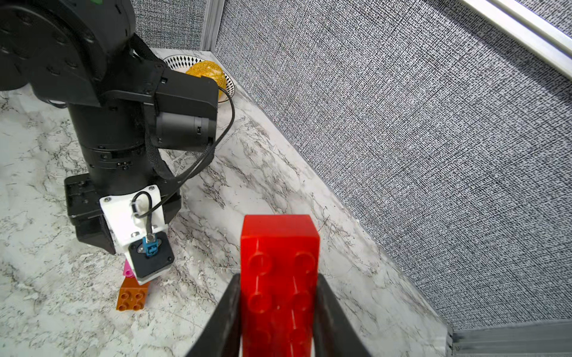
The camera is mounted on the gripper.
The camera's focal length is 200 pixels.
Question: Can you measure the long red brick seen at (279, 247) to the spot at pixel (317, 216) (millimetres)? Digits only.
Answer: 482

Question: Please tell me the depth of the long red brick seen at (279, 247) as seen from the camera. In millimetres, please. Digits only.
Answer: 78

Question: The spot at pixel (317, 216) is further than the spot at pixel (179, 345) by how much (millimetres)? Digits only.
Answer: 258

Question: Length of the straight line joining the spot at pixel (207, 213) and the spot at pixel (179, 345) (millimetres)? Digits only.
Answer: 200

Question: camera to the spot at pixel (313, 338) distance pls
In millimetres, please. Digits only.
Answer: 86

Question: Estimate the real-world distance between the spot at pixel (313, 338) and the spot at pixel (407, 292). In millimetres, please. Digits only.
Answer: 587

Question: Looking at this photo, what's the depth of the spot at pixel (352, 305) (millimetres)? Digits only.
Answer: 437

